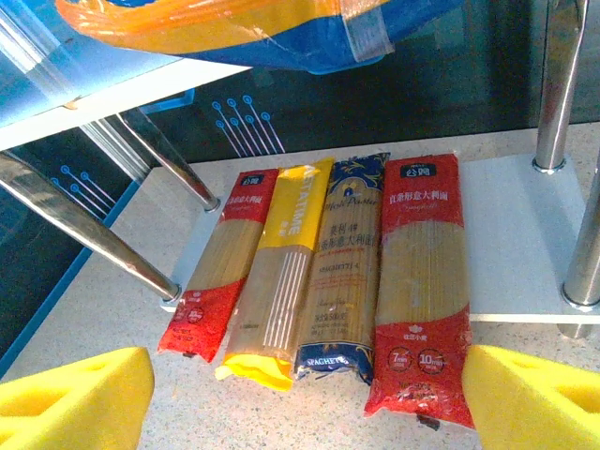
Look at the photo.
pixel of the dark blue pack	<342, 272>
